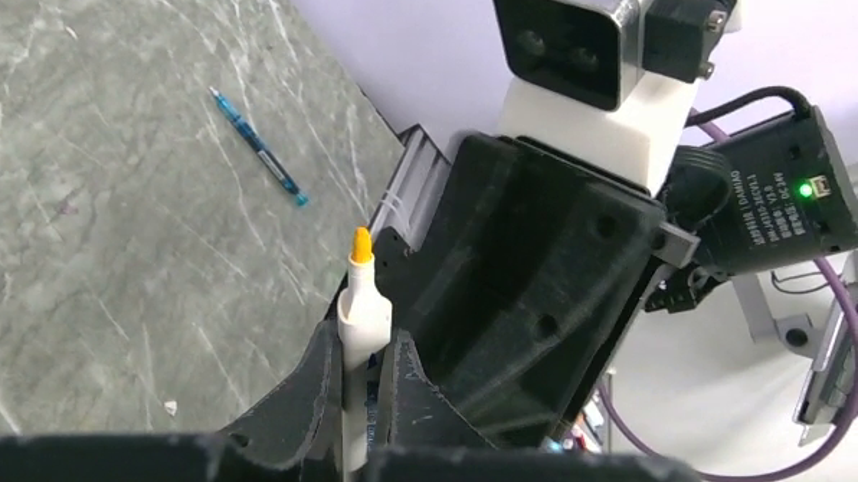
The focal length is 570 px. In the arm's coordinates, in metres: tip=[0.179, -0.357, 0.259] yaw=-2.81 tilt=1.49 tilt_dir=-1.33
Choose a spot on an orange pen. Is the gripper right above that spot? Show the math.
Orange pen: pixel (357, 301)
Going straight down, the gripper lands at: (26, 472)
Offset right in the image ≈ -0.020 m, after correcting for the viewing angle (in raw pixels, the point is right of the landing spot)
Offset up in the image ≈ -0.003 m
Image right, in the arm's axes = (cos(yaw), sin(yaw)) = (cos(-2.81), sin(-2.81)) = (-0.946, -0.326)
Image up, in the arm's axes = (-sin(yaw), cos(yaw)) = (0.326, -0.946)
Move = offset right × image right + offset up × image up = -0.020 × (-0.946, -0.326) + (-0.003) × (0.326, -0.946) = (0.018, 0.009) m
Goal = tip + move = (0.179, -0.357) + (0.018, 0.009) = (0.197, -0.348) m
Distance to move = √(0.018² + 0.009²) = 0.02012 m
Lined up (within 0.02 m)? 0.02012 ≥ 0.02, so no
